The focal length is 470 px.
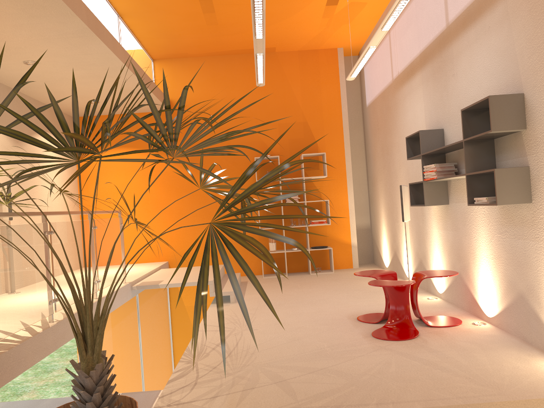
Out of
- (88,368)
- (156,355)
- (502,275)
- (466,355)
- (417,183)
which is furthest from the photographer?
(156,355)

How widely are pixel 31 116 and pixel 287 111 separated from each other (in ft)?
20.3

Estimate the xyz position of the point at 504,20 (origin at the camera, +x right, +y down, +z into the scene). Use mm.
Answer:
(1759, -1386, 3557)

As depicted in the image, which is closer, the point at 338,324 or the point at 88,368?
the point at 88,368

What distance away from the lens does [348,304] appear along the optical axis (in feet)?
17.4

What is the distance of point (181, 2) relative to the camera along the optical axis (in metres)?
6.02

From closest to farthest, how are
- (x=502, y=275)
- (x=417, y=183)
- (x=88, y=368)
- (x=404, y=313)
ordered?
(x=88, y=368)
(x=502, y=275)
(x=404, y=313)
(x=417, y=183)

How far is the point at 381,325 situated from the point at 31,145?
17.3 feet

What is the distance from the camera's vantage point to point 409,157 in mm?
5350

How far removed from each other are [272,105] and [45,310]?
18.0ft

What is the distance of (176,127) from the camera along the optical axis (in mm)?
2318

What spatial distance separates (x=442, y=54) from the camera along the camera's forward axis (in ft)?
15.7

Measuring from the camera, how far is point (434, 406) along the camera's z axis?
102 inches

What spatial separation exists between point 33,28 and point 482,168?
13.7ft

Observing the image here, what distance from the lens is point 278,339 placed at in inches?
162

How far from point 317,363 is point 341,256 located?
15.9ft

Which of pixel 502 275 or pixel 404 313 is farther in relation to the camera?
pixel 404 313

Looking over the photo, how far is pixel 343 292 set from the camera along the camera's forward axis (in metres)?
6.06

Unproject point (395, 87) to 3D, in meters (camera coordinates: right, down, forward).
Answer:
(1.70, -1.60, 6.47)

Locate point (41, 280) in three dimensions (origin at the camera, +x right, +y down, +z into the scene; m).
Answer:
(-1.78, 0.59, 3.63)

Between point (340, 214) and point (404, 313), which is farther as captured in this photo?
point (340, 214)

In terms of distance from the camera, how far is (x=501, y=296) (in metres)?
3.92

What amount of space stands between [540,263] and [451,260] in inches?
63.4
